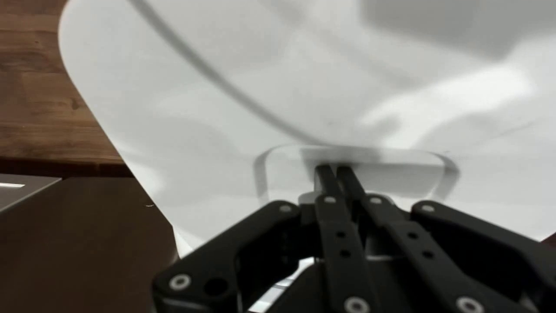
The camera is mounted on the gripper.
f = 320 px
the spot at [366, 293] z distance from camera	72 mm.
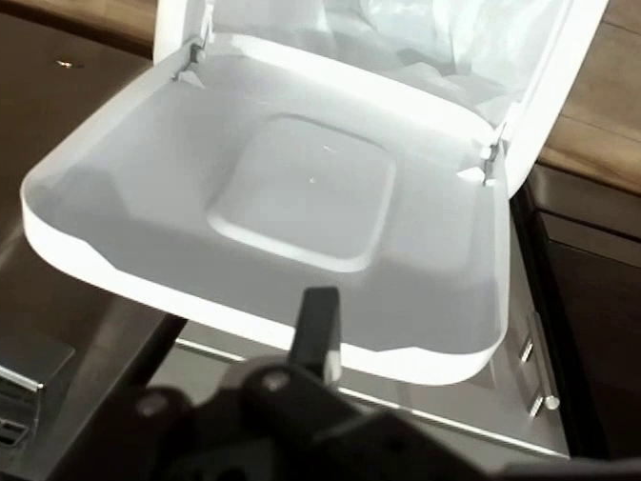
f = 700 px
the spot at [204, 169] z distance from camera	458 mm.
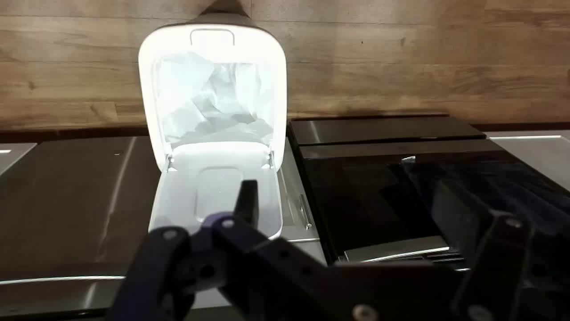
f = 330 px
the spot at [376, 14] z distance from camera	1239 mm.
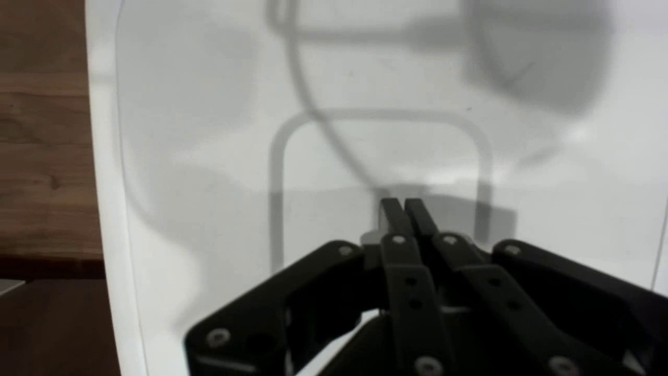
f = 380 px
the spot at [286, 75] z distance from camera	185 mm.
